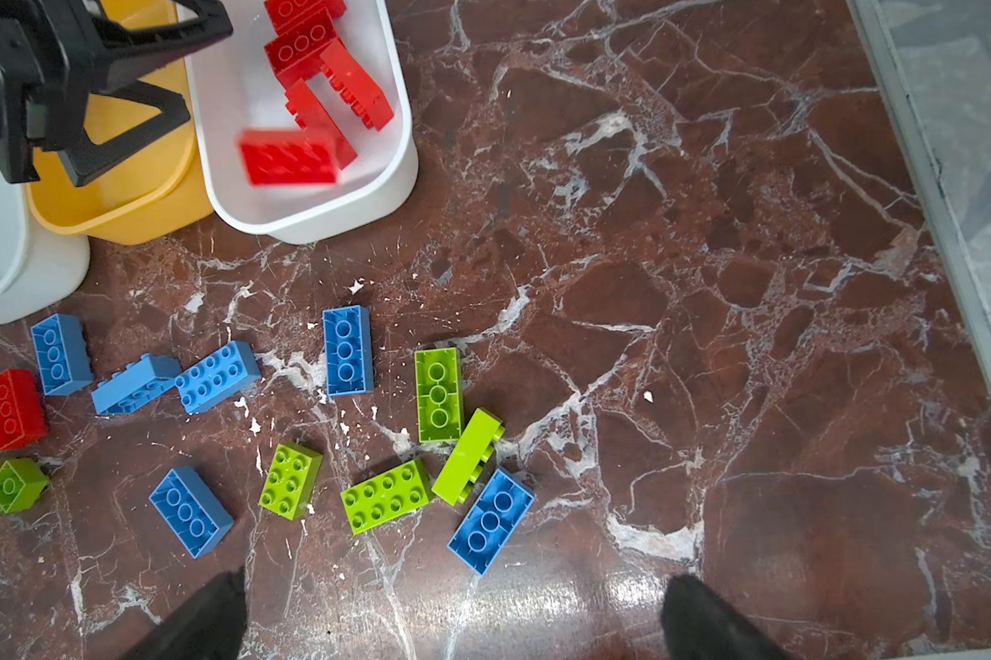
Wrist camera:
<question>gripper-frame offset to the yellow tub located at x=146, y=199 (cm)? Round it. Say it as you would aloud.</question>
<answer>left twenty-three centimetres; up four centimetres; forward twenty-nine centimetres</answer>
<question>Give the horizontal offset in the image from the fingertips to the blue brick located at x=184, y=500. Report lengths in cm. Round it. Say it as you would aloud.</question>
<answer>left twenty-two centimetres</answer>
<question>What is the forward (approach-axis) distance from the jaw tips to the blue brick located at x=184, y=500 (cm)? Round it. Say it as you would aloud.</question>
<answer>twenty centimetres</answer>
